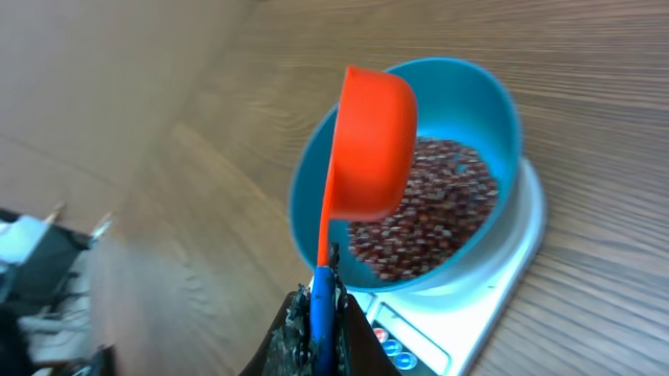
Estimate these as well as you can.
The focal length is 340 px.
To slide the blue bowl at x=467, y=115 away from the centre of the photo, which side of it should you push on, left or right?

left

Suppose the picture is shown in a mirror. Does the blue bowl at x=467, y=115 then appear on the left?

yes

